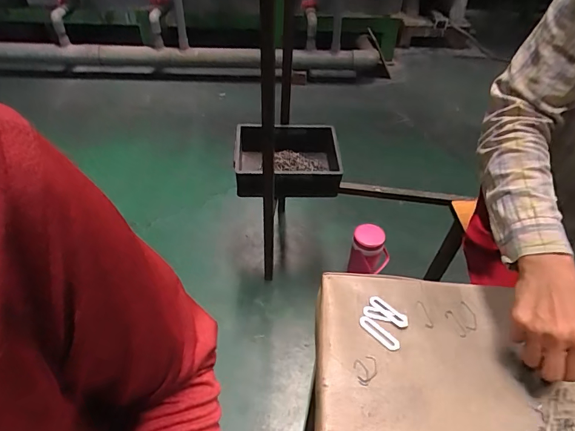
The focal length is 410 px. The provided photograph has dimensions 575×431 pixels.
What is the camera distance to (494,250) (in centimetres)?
68.7

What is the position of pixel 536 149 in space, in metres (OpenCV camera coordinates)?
(0.314, -0.083, 0.511)

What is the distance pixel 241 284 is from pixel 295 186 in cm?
48.8

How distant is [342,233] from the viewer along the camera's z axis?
1747 millimetres

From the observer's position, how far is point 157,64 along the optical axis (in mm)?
2583

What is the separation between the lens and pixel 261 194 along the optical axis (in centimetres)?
130.5

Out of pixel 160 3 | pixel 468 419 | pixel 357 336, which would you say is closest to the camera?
pixel 468 419

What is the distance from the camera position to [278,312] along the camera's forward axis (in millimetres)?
1407

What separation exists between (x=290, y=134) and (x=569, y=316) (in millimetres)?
1122

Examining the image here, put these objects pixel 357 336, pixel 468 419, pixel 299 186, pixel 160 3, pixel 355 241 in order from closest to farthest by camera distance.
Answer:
pixel 468 419
pixel 357 336
pixel 299 186
pixel 355 241
pixel 160 3

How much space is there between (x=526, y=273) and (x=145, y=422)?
0.405 meters

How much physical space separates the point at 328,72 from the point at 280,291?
181.4 cm

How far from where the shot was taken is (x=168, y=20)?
7.944ft

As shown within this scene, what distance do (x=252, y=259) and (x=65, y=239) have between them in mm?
1423

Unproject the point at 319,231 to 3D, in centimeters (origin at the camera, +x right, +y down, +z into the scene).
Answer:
(13.5, 6.9, 173.4)

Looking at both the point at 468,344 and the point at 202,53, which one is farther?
the point at 202,53

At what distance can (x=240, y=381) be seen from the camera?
1299 millimetres

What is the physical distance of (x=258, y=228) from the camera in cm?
169.3

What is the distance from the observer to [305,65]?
2.739 metres

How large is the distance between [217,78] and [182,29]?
1.180 ft

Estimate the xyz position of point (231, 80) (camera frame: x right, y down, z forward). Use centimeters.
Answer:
(-33.3, -80.5, 242.2)

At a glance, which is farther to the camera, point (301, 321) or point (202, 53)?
point (202, 53)

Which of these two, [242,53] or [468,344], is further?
[242,53]
